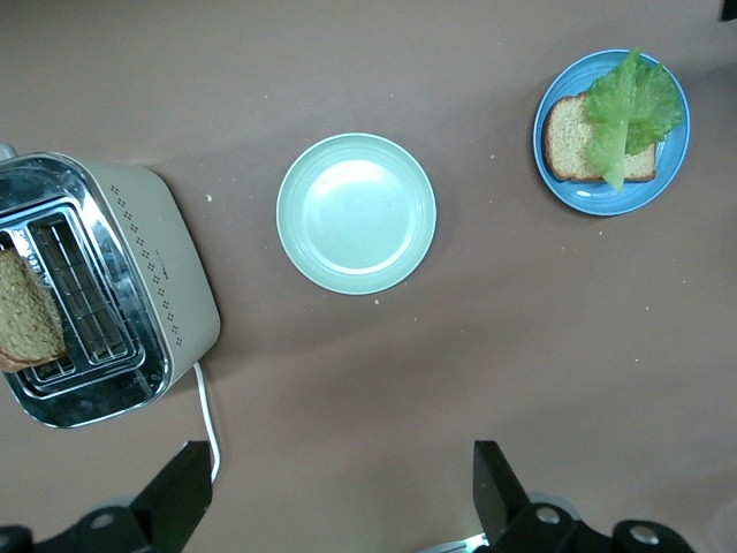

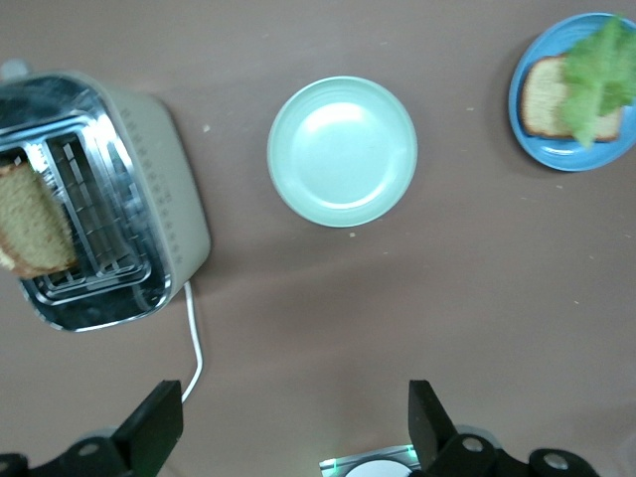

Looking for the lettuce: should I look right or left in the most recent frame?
right

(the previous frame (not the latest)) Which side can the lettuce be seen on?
right

